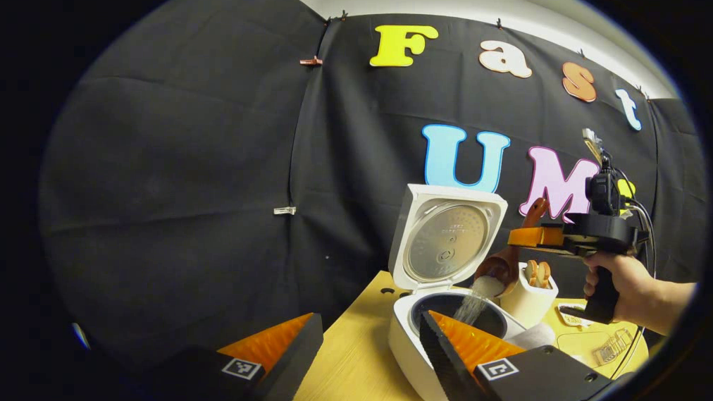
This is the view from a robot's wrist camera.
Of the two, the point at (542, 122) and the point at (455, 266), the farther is the point at (542, 122).
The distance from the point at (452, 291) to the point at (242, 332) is 32 inches.
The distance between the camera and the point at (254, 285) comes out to 30 inches.
